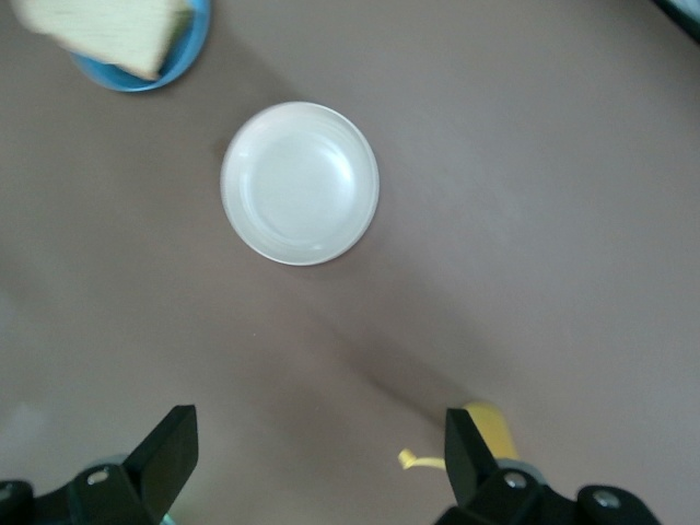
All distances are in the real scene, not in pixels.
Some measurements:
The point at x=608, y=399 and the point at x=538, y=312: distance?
136 mm
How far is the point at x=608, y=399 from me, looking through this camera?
508 mm
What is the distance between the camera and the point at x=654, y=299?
486 mm
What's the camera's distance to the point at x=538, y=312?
510 mm
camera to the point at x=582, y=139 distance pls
482 mm
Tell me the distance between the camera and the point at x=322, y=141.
527 mm
